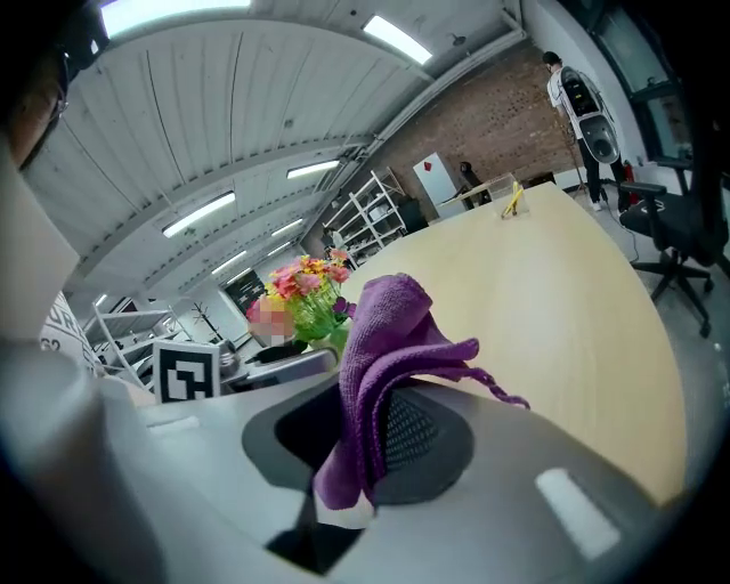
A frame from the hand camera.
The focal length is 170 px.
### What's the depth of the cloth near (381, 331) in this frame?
I'd say 9 cm.

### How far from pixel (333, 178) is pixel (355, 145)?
About 117 cm.

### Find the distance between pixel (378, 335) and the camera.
Roughly 9 cm from the viewpoint.

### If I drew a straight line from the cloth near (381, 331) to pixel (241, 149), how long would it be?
The distance is about 311 cm.

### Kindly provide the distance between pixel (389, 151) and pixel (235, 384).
They're about 474 cm apart.

